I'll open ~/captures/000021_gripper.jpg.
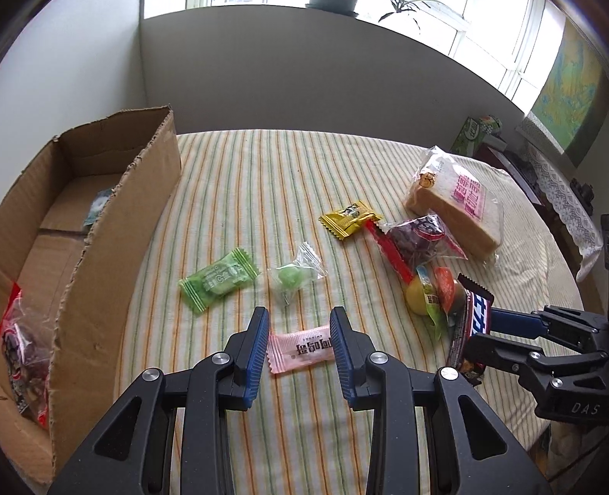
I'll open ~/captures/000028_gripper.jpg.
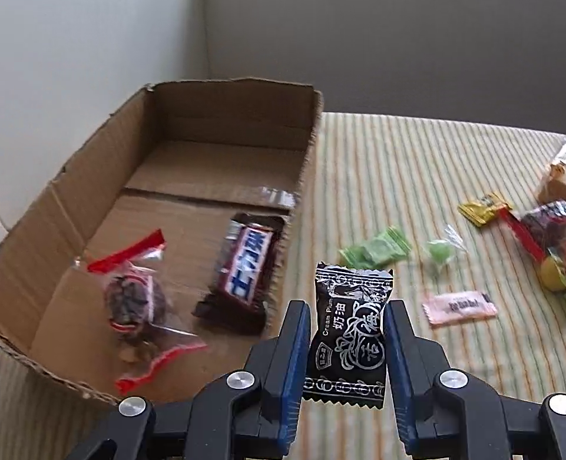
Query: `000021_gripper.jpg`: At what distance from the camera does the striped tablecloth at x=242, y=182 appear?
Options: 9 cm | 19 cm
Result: 19 cm
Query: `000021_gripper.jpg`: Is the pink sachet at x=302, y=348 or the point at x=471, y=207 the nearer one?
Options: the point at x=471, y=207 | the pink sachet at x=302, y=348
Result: the pink sachet at x=302, y=348
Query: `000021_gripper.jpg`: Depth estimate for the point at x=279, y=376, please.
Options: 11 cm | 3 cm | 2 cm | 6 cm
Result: 11 cm
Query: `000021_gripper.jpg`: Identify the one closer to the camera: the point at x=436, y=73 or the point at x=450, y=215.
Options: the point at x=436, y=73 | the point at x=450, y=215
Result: the point at x=450, y=215
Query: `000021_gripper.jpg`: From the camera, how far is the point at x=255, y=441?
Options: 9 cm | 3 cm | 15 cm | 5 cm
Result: 9 cm
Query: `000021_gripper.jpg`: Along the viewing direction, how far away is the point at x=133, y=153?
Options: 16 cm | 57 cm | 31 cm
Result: 16 cm
